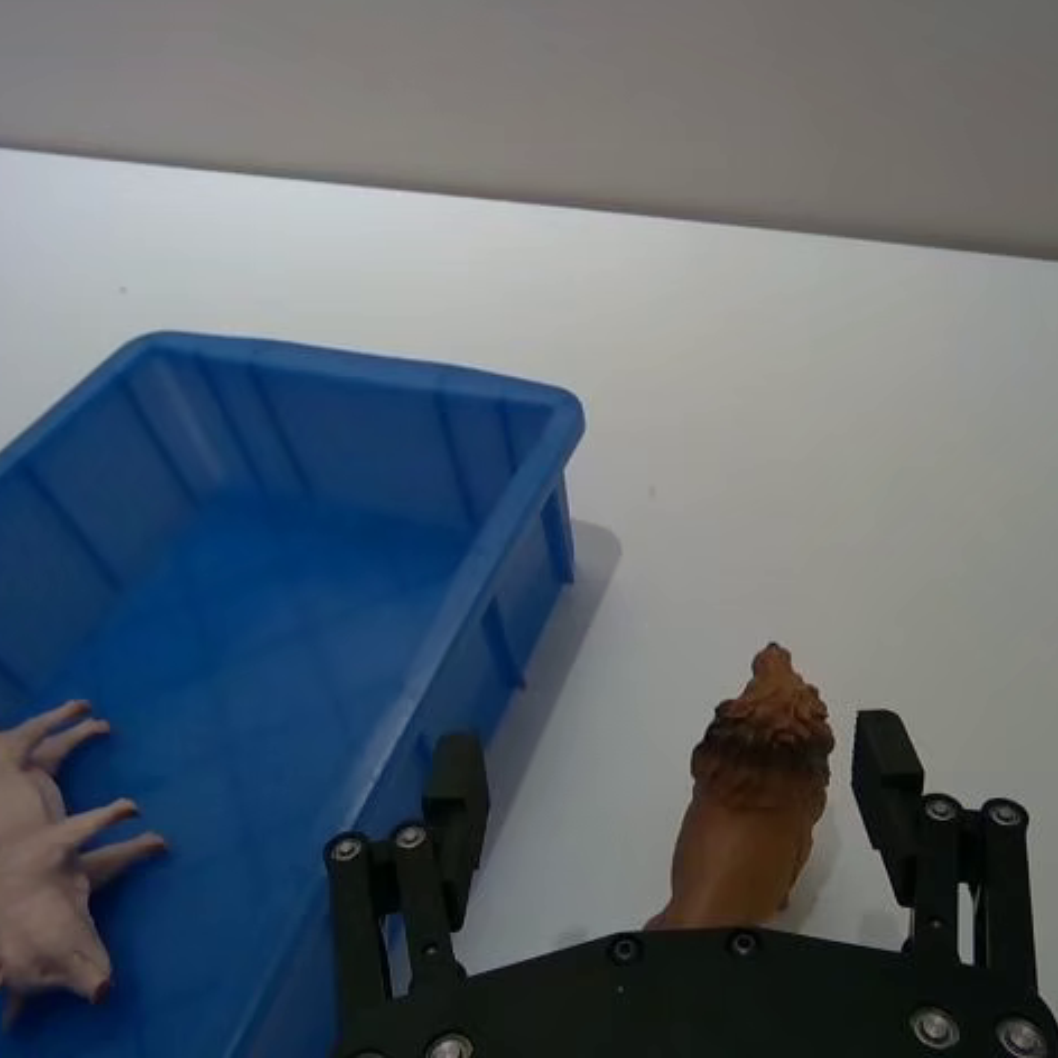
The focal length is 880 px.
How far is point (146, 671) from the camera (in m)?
0.30
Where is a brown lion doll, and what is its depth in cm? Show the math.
Position in the image: (754, 794)
Edges: (694, 781), (822, 814)
Size in the image = sqrt((822 - 694)^2 + (814 - 781)^2) = 132 px
Physical size: about 3.2 cm
Depth = focal length * physical size / size in the image = 880 * 3.2 / 132 = 21.3 cm
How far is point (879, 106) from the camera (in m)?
0.47
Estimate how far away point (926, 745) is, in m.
0.28
